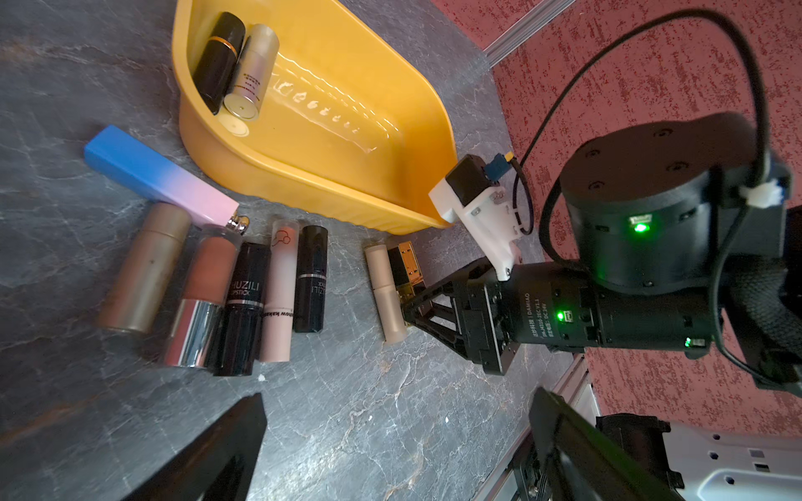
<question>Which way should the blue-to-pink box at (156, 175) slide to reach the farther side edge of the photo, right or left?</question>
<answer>Right</answer>
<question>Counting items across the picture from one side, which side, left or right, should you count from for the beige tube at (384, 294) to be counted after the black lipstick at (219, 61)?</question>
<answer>Left</answer>
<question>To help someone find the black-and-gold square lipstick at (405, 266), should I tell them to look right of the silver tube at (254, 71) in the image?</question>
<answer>Yes</answer>
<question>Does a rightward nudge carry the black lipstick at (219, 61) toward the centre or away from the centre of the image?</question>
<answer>Toward the centre</answer>
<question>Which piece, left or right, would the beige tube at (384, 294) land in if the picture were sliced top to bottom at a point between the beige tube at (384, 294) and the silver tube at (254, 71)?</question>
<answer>Right</answer>
